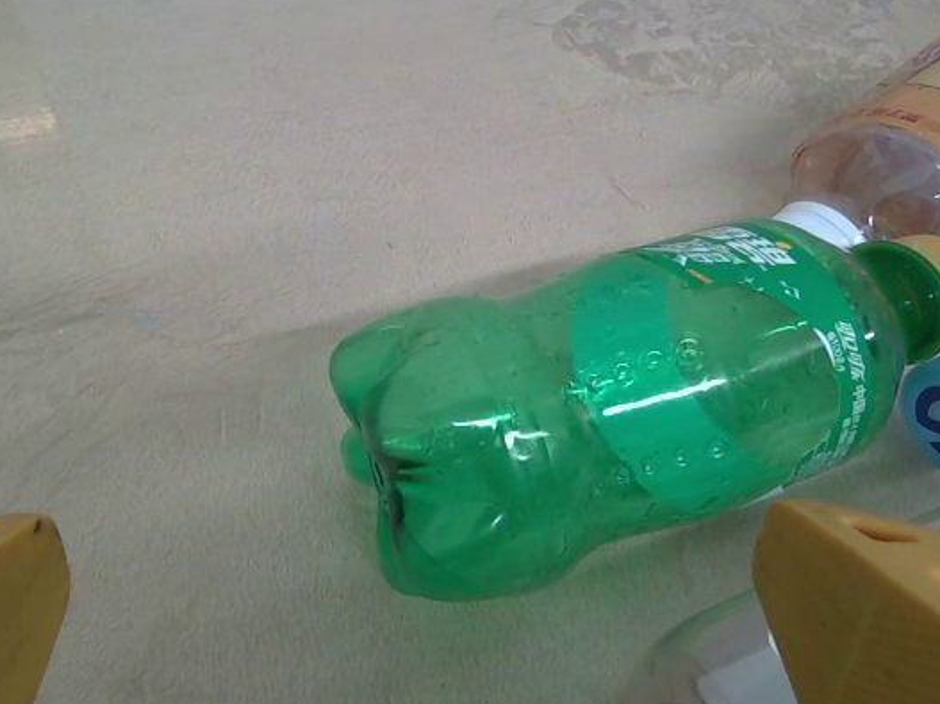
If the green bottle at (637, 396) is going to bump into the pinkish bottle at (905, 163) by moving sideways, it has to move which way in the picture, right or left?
right

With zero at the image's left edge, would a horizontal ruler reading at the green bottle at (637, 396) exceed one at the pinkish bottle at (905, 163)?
no

